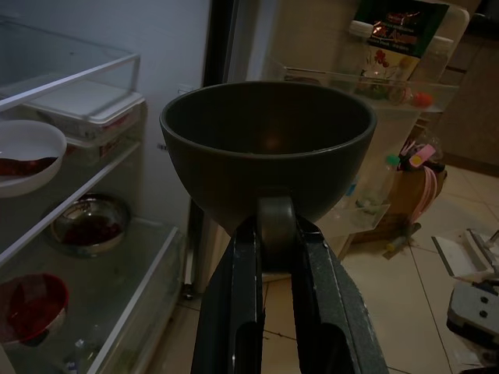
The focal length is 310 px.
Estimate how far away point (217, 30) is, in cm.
53.4
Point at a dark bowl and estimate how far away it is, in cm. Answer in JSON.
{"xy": [248, 140], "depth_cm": 17.6}
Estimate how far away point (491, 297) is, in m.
0.258
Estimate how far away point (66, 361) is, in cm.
54.7
